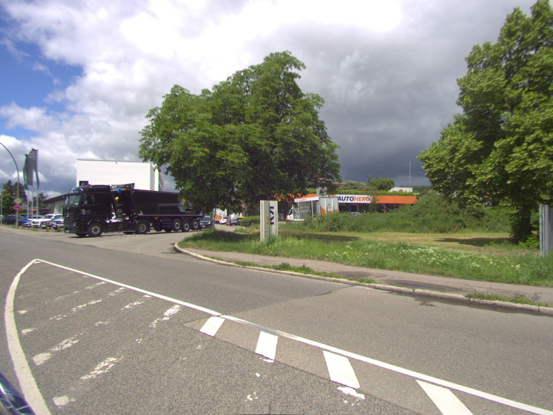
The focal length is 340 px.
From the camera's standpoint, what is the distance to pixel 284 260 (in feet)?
39.2

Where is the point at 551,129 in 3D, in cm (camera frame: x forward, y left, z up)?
(1536, -1198, 333)

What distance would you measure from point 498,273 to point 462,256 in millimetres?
1606

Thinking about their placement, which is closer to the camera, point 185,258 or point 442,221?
point 185,258

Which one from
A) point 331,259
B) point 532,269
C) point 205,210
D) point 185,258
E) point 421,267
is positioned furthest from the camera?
point 205,210

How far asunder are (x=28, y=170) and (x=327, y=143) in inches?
1548

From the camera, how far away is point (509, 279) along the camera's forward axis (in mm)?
8239

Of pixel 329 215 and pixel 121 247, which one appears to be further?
pixel 329 215

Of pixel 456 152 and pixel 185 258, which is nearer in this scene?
pixel 185 258

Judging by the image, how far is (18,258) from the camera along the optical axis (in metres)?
11.5

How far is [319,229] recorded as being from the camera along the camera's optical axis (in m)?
31.1

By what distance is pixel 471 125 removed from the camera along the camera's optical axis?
61.5 feet

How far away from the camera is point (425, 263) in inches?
428

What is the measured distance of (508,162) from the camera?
1692 cm

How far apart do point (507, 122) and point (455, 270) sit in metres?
11.6

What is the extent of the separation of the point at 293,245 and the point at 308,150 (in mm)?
7141

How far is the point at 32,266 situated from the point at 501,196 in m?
20.0

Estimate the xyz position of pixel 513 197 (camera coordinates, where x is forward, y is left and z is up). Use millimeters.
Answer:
(17160, -11561, 453)

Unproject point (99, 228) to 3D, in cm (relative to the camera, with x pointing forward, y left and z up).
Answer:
(2484, 1297, -151)

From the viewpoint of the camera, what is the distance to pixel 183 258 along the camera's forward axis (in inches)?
506

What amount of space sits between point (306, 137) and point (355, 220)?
52.7ft

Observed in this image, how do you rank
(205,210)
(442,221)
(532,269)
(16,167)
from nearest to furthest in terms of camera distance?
(532,269)
(205,210)
(442,221)
(16,167)

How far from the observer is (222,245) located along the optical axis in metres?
15.3
